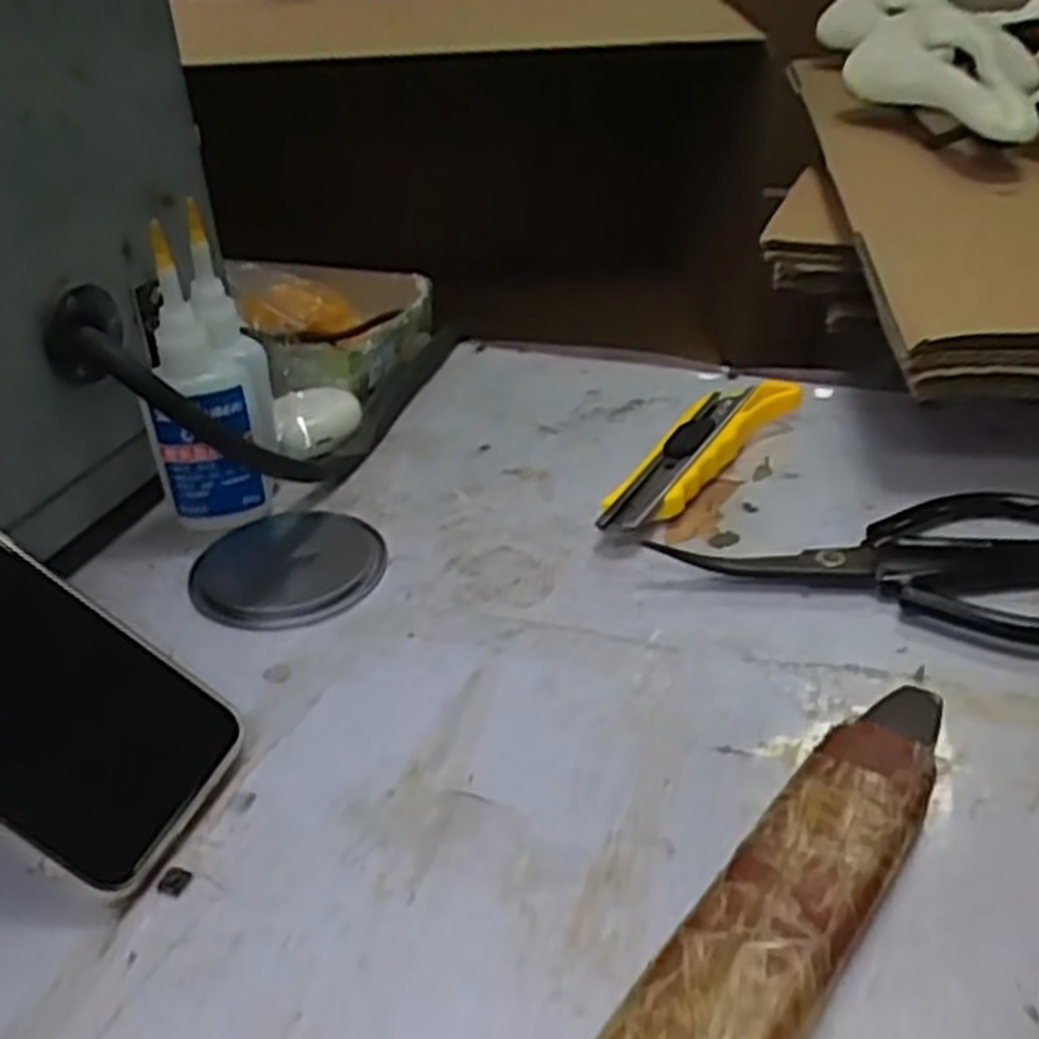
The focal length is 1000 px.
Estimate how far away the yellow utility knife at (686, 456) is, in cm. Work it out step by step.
Opposite edges: (606, 530), (772, 379)
True span across the line of sight: about 10.7 cm
Span in the image = sqrt((772 - 606)^2 + (530 - 379)^2) = 224 px
Depth = focal length * true span / span in the image = 1000 * 10.7 / 224 = 47.8 cm
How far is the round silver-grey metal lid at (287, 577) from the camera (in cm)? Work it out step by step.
Opposite edges: (187, 587), (387, 551)
True span across the line of sight: about 8.7 cm
Span in the image = sqrt((387 - 187)^2 + (587 - 551)^2) = 203 px
Depth = focal length * true span / span in the image = 1000 * 8.7 / 203 = 42.9 cm
